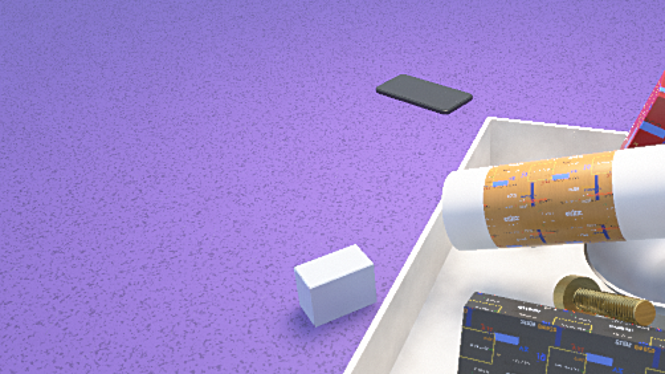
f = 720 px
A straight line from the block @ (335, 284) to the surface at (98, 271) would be 28.8 cm long.
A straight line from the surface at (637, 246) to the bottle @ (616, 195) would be 11.1 cm long.
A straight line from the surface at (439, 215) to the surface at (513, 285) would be 10.2 cm long.
